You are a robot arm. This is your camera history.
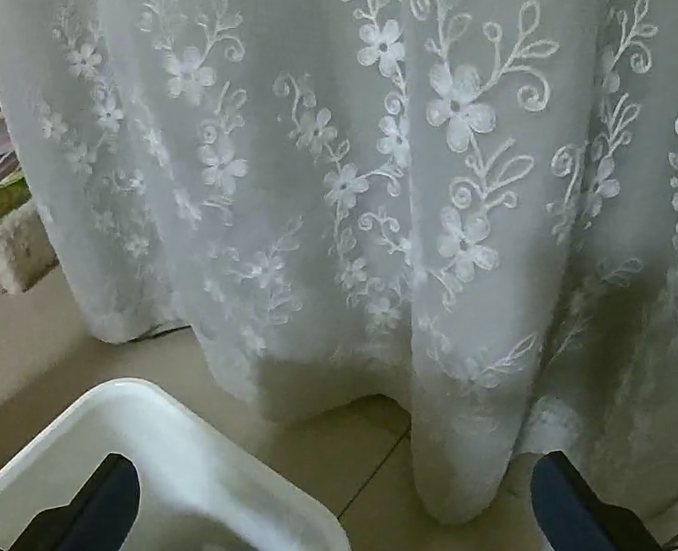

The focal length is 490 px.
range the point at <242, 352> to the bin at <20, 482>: 0.262 meters.
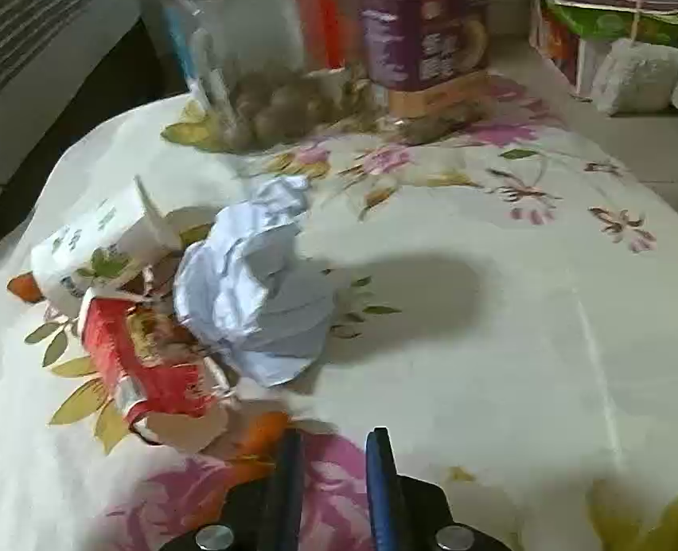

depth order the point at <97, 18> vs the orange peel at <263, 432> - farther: The point at <97, 18>.
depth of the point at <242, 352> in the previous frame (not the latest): 0.485 meters.
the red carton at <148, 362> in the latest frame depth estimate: 0.201 meters.
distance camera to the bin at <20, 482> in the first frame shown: 0.261 meters.
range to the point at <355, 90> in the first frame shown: 0.339 meters.
